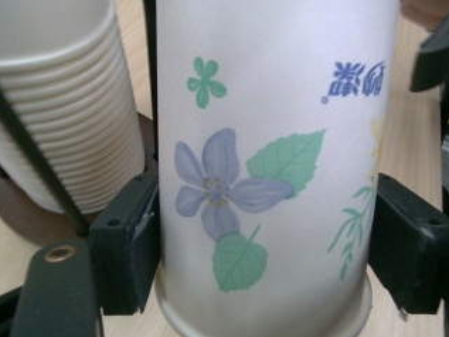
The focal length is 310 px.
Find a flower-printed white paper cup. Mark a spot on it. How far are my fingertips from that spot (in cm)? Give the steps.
Where the fingertips would meet: pixel (255, 190), depth ≈ 11.4 cm
Flower-printed white paper cup: pixel (269, 176), depth ≈ 5.4 cm
Forward = object depth - fingertip depth = 5.4 - 11.4 = -6.0 cm
Right of the fingertips ≈ -0.3 cm
Down from the fingertips ≈ -0.6 cm
Straight-line distance = √(forward² + right² + down²) = √((-6.0)² + (-0.3)² + (-0.6)²) = 6.0 cm
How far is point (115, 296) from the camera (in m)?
0.066
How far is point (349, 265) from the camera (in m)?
0.063
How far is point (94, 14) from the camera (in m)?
0.108
